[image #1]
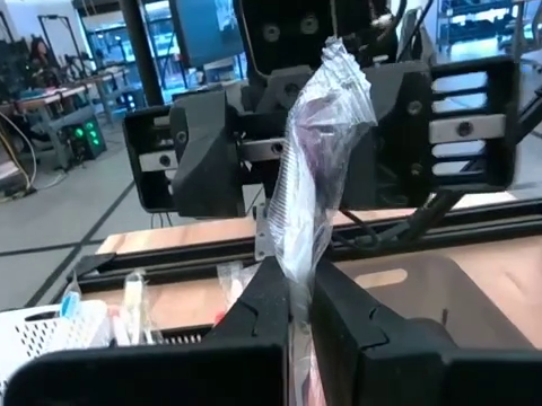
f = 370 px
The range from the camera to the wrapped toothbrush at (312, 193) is 10.0 cm.
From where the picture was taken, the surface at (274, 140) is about 18.1 cm away.
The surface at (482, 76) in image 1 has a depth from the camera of 16.0 cm.
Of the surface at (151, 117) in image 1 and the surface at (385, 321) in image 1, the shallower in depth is the surface at (385, 321) in image 1.
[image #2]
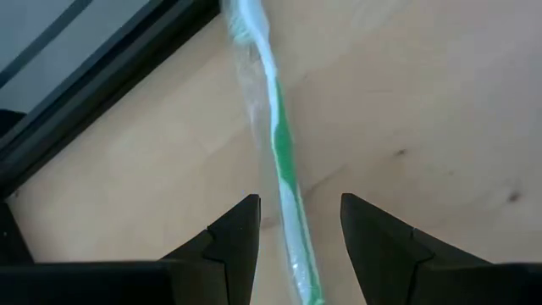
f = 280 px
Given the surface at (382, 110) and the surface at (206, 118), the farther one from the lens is the surface at (206, 118).
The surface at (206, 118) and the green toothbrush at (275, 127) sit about 4.3 cm from each other.
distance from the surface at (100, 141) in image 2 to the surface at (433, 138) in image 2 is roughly 19.4 cm
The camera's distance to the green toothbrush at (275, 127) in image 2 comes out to 14.3 cm.
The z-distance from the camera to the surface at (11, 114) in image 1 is 379.6 cm.
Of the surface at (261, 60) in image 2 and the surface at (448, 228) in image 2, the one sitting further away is the surface at (261, 60) in image 2.
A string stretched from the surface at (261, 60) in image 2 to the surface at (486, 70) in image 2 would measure 10.9 cm.
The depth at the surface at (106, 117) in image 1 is 502.3 cm.
